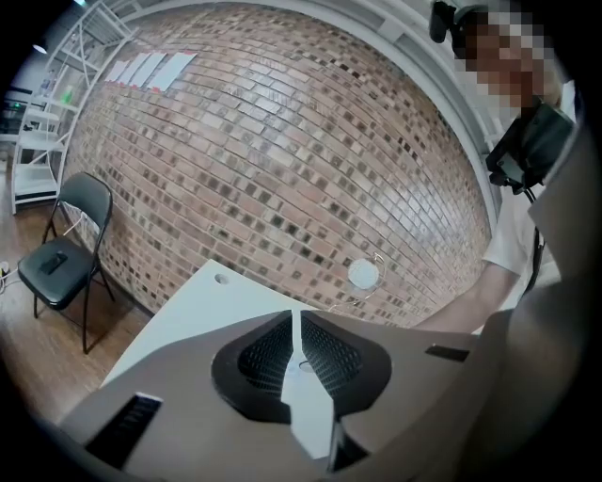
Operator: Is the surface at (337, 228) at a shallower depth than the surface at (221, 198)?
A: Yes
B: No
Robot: B
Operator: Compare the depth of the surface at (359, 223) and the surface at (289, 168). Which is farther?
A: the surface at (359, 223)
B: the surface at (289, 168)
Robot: A
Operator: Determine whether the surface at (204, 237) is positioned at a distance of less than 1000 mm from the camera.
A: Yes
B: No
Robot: A
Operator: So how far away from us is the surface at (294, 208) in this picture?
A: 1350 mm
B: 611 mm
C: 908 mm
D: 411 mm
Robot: B
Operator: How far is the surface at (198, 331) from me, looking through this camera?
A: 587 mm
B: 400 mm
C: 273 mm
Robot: C
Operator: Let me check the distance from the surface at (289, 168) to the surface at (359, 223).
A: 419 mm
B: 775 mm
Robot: A
